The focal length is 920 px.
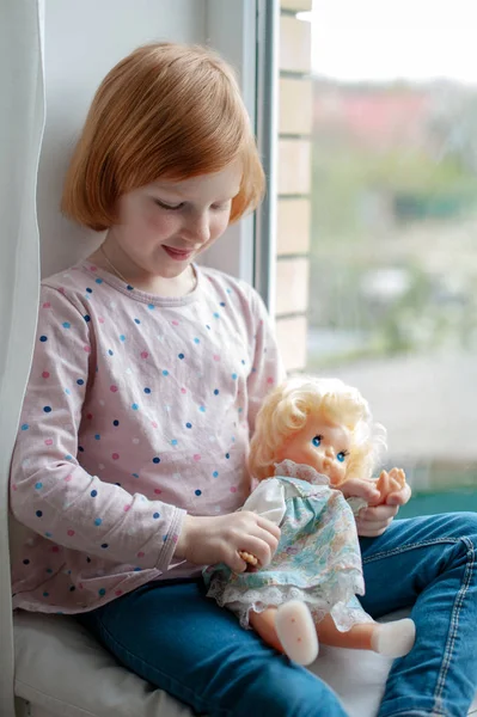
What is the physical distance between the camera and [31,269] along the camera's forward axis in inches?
41.3

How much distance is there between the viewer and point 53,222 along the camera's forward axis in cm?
127

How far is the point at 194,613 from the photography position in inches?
42.9

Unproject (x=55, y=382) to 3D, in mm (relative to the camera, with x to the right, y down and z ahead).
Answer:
(-222, 30, 1118)

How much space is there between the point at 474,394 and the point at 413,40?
1.85 ft

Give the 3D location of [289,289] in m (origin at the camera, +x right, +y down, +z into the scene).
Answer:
(0.09, -0.12, 1.62)

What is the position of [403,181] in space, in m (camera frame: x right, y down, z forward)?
(0.26, -0.28, 1.45)

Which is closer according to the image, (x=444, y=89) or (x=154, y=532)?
(x=154, y=532)

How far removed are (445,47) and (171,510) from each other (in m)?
0.81

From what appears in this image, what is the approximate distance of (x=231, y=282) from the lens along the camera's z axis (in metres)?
1.41

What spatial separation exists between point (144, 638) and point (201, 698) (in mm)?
111

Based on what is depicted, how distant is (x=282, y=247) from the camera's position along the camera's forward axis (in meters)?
1.60

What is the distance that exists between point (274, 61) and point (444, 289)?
47cm

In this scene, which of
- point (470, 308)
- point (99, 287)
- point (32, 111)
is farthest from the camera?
point (470, 308)

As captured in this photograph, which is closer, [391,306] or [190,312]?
[190,312]

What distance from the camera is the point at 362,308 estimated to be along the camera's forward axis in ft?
5.07

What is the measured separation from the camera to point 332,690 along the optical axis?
1.04 meters

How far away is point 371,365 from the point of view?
1565mm

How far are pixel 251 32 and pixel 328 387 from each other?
24.5 inches

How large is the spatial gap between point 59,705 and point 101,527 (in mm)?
216

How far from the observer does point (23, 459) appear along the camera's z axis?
1080mm

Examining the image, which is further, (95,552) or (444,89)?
(444,89)

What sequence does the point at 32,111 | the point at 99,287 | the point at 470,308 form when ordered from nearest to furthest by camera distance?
the point at 32,111 < the point at 99,287 < the point at 470,308
